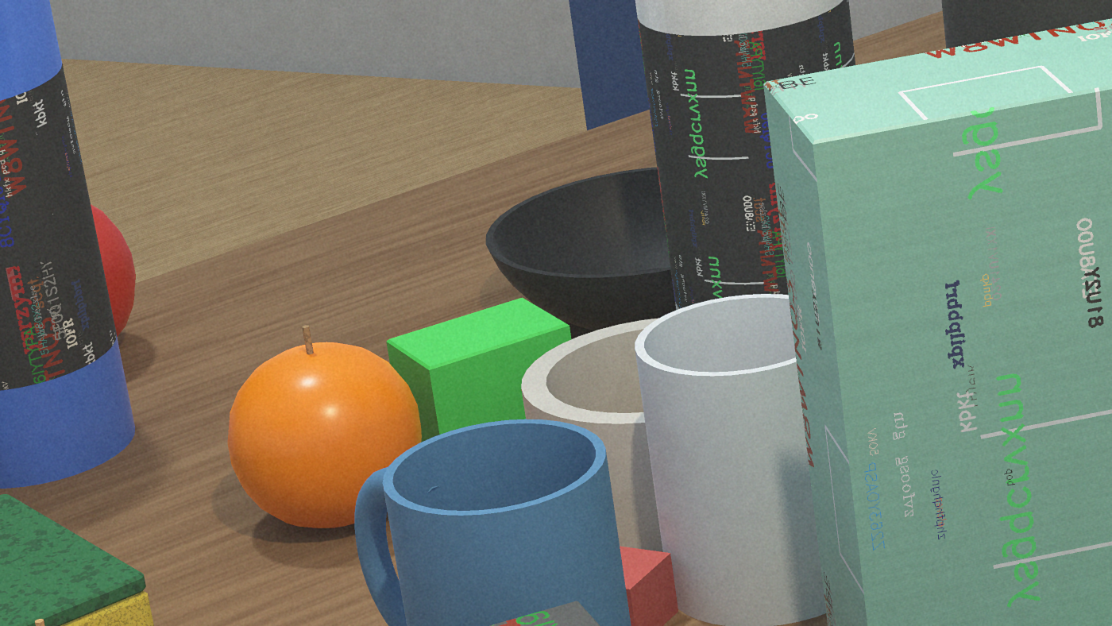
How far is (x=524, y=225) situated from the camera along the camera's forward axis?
1333mm

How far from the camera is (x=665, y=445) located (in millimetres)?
1032

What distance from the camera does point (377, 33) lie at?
15.042ft

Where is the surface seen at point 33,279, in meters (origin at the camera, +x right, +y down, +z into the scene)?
(-0.194, -0.013, 1.204)

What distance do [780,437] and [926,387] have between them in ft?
0.48

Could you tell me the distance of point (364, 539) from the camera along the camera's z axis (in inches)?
39.75

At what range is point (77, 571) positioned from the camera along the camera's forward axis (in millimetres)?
1053

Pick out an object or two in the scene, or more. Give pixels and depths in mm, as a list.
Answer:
- mug (731, 461): 1019 mm

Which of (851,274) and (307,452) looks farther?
(307,452)

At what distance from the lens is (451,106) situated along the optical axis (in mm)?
4436

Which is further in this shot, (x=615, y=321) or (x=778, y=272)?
(x=615, y=321)

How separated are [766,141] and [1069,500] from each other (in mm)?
285

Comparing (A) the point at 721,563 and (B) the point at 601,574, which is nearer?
(B) the point at 601,574

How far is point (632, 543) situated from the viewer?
1103mm

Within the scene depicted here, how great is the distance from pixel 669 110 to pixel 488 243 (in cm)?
16.2

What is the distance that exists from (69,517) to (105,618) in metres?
0.16

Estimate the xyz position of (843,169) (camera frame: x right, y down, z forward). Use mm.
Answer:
(75, -38, 848)

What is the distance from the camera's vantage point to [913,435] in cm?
87.8
